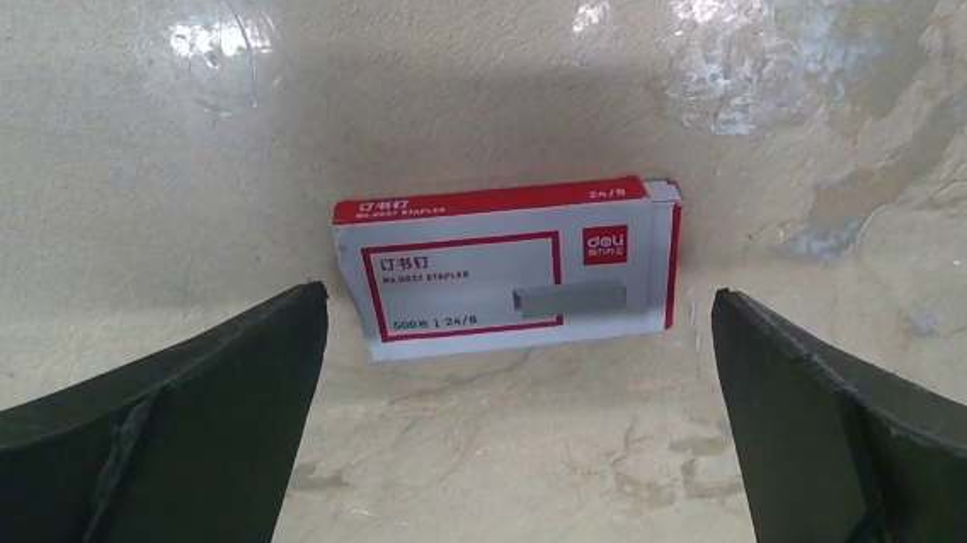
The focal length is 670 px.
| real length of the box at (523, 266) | 7.4 cm |
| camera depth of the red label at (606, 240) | 14.7 cm |
